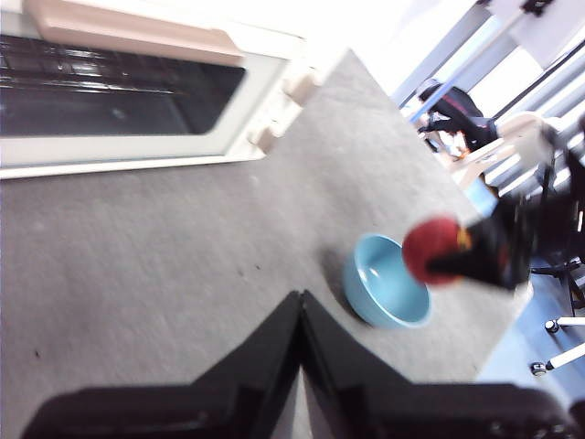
The beige handle doesn't move. Which way, right or left, does the bowl at (382, 292) need to travel in the image to reach it?
Left
To reach where the bowl at (382, 292) sits, must the beige handle move closer to the camera or farther from the camera?
Farther
To reach the beige handle in this image, which way should the bowl at (382, 292) go vertically?
Up
